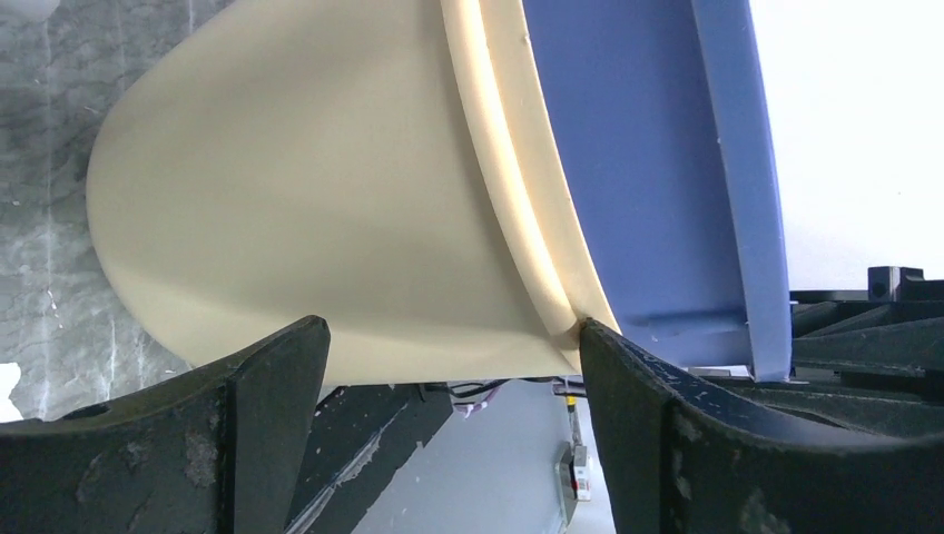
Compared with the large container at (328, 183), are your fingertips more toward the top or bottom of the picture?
Bottom

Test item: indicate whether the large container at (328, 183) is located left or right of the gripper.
Left

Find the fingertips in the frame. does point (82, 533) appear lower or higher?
Lower

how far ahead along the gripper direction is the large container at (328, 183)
Approx. 3 cm

